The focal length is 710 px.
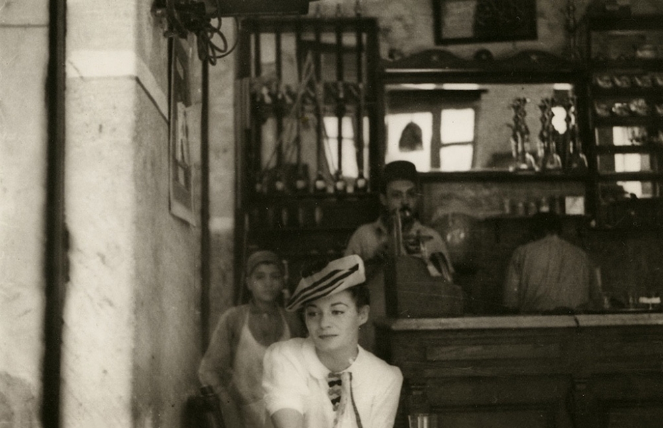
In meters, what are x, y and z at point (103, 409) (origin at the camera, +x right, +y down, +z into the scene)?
(-0.66, 0.56, 2.04)

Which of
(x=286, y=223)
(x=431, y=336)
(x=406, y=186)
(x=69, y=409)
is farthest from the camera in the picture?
(x=286, y=223)

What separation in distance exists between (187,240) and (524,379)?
1.75 metres

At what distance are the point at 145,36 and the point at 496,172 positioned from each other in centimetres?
373

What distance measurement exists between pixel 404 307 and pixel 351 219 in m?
2.11

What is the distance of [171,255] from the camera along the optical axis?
9.51 ft

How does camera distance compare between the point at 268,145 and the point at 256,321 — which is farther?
the point at 268,145

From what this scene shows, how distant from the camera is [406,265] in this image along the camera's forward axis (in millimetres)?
3363

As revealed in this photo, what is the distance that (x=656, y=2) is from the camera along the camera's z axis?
5.88 metres

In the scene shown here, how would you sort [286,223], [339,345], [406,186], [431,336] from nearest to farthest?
1. [339,345]
2. [431,336]
3. [406,186]
4. [286,223]

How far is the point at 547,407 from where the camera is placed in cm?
332

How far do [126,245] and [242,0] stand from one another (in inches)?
43.1

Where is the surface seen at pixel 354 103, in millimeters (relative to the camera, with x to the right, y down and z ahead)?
(177, -851, 5488)

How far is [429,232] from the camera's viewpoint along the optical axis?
4.54 m

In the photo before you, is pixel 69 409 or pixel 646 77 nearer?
pixel 69 409

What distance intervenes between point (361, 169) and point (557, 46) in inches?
76.1

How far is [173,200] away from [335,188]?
2.64m

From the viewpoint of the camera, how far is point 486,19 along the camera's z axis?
5672mm

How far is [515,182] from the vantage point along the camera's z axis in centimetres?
561

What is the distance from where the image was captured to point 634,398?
3371 millimetres

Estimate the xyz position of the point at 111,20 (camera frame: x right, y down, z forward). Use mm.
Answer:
(-666, -583, 2145)

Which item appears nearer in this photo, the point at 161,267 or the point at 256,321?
the point at 161,267

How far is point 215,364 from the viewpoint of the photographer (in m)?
3.45
